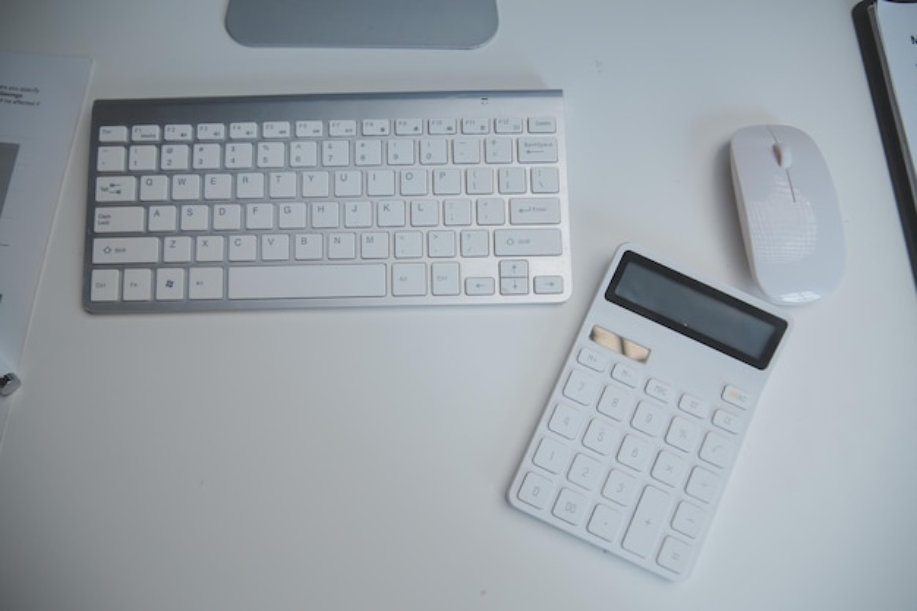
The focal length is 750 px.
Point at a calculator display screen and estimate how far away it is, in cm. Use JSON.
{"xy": [696, 309], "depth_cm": 42.9}
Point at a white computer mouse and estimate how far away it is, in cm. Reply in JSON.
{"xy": [787, 213], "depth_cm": 43.6}
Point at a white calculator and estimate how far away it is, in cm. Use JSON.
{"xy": [649, 412], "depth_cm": 41.7}
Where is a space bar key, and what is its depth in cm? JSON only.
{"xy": [306, 282], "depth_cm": 43.9}
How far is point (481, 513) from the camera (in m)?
0.415
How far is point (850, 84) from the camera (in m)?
0.484
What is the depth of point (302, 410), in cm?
42.9
